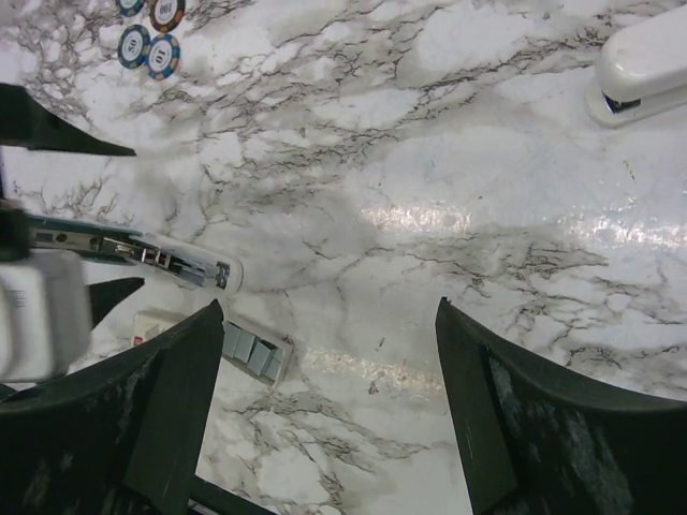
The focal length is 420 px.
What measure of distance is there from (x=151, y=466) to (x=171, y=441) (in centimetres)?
1.0

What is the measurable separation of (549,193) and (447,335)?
14.1 cm

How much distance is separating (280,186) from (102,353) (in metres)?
0.240

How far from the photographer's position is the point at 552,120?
0.762ft

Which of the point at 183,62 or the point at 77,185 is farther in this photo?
the point at 77,185

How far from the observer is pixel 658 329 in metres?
0.209

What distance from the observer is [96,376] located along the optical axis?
0.087 m

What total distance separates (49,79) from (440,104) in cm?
41.7

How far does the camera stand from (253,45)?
1.057 ft

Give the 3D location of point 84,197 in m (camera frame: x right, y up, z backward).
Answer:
(-0.254, 0.060, -0.404)

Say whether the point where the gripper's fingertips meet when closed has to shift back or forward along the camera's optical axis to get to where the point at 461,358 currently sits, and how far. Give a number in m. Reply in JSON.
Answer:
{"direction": "back", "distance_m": 0.032}

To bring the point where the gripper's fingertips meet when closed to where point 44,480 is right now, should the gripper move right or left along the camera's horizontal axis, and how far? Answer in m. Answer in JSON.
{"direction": "left", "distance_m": 0.039}

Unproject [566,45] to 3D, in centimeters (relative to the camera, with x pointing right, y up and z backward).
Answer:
(12.2, 11.8, -23.0)

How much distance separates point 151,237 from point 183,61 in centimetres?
15.2

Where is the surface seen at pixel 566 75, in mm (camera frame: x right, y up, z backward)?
(121, 101, -230)

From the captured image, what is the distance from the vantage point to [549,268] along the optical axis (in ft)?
0.757

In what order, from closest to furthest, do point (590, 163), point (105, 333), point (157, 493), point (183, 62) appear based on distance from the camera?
1. point (157, 493)
2. point (590, 163)
3. point (183, 62)
4. point (105, 333)

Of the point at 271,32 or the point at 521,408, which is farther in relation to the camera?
the point at 271,32

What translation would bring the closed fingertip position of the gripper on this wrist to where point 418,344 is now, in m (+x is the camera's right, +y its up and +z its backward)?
(0.050, -0.033, -0.111)

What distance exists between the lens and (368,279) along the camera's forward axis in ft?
0.906

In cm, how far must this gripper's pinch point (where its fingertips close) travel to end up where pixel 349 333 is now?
13.5

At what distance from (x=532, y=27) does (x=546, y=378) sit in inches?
9.08

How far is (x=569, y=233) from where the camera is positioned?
227mm

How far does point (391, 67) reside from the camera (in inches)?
10.77

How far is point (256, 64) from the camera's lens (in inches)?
12.62

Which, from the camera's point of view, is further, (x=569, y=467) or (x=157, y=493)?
(x=157, y=493)

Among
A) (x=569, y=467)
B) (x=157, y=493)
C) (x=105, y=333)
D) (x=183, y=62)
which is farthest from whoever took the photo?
(x=105, y=333)
